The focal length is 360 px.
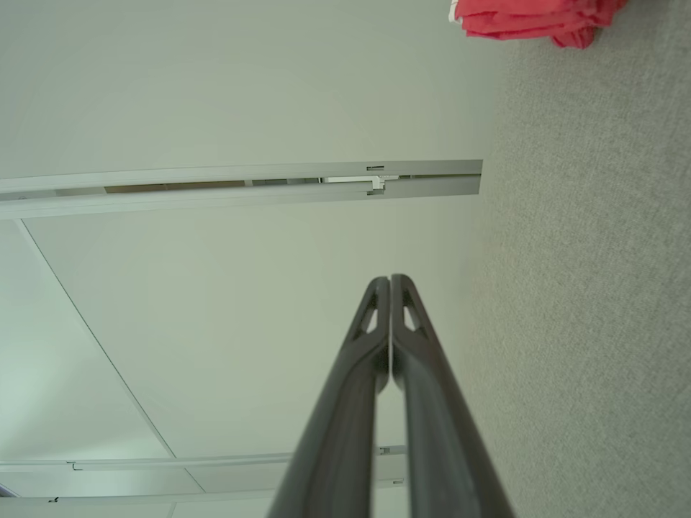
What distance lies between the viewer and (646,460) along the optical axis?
15.4 cm

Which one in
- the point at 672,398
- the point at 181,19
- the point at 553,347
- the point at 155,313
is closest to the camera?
the point at 672,398

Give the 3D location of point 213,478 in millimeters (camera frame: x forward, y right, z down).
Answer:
(1419, -512, 857)

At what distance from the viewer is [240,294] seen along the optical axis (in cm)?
89.6

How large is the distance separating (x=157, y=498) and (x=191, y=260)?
4.330 ft

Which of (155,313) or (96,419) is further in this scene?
(96,419)

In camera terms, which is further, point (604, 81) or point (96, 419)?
point (96, 419)

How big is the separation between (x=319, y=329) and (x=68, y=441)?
105.8cm

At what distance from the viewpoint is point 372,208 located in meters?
0.763

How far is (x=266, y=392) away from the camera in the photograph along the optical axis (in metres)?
1.106

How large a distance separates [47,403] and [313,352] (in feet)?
2.895

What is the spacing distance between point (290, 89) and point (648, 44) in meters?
0.591

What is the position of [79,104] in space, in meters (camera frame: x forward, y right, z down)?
(0.674, -0.485, -0.282)

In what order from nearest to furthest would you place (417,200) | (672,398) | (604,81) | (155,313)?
(672,398), (604,81), (417,200), (155,313)

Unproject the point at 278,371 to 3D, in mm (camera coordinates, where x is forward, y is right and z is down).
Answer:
(1050, -191, 327)

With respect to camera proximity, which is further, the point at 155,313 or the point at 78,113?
the point at 155,313

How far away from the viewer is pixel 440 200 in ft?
2.443

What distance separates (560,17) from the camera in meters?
0.147

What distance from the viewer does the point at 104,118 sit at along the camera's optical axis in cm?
68.6

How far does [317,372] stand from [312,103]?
731mm

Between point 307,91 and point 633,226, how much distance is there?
23.67 inches

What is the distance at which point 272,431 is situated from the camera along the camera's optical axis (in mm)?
1226

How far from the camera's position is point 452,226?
0.775 metres
